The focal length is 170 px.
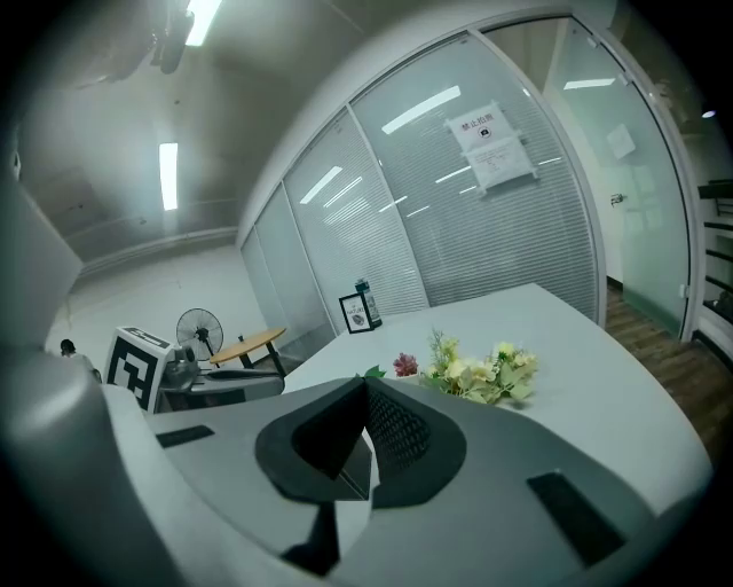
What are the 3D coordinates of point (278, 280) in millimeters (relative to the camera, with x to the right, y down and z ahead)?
(-1275, -170, 2343)

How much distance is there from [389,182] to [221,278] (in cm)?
355.5

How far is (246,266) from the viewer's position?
3.100m

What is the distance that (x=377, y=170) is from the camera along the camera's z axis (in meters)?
1.070

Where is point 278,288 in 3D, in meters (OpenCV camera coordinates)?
(-1.314, -0.056, 2.417)

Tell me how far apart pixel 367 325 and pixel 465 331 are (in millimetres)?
478

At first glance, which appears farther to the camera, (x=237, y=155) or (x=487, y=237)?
(x=237, y=155)

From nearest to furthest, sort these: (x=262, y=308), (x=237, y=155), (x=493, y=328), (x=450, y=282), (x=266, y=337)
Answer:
(x=493, y=328)
(x=450, y=282)
(x=266, y=337)
(x=237, y=155)
(x=262, y=308)

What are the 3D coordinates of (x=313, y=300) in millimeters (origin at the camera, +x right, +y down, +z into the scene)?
(-626, 103, 1960)

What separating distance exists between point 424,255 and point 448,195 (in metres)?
0.395

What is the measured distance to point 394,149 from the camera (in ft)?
3.145

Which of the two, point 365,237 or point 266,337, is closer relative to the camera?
point 365,237

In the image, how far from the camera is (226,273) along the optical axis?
2908mm

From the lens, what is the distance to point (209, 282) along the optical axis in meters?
2.671

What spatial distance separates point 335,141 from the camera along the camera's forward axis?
3.865 feet

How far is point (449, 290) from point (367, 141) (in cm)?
120.8

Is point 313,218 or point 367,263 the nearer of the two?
point 367,263

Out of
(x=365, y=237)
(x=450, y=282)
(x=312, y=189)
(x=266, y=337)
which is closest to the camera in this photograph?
(x=450, y=282)

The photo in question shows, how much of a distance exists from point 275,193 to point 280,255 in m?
0.801

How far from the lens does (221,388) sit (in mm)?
128

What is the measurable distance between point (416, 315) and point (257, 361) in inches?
138.52

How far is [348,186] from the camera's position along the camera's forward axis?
4.079 ft

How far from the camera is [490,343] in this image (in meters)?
0.394
